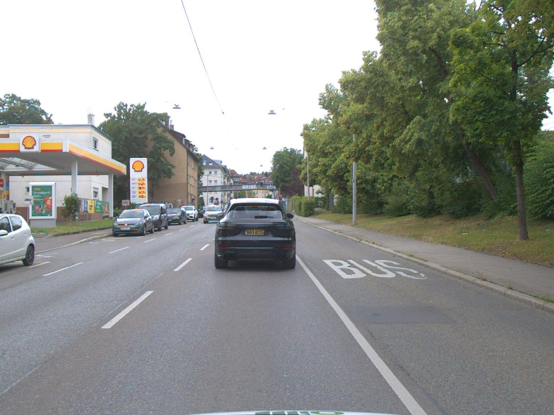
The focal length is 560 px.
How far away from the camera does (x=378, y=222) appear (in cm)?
3446

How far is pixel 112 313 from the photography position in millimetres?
7995

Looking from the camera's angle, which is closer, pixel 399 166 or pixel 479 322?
pixel 479 322

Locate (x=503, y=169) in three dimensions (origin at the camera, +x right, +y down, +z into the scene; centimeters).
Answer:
(964, -154, 2390)

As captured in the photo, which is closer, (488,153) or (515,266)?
(515,266)

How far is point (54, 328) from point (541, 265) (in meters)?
10.3

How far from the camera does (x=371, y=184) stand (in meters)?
39.5

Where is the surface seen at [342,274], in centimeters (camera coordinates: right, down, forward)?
(149, 145, 1276)

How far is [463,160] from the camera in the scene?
23.7 meters

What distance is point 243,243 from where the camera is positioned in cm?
1251

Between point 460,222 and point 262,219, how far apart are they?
14.8 meters

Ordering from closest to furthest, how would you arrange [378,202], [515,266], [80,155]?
[515,266] → [80,155] → [378,202]

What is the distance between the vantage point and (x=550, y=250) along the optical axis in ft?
45.2

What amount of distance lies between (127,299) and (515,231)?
1406cm

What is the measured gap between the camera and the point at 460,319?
763 cm

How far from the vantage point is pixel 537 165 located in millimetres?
18661

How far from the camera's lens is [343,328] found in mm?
7015

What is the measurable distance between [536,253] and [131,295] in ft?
32.5

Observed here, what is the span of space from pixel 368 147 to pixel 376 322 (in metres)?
22.9

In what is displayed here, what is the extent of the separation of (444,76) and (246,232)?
14686mm

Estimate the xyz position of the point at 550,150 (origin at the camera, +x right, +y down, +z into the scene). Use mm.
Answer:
(8973, -1791, 18463)

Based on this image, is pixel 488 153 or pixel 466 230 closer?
pixel 466 230

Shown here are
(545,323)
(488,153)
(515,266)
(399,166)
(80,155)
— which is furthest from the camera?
(80,155)
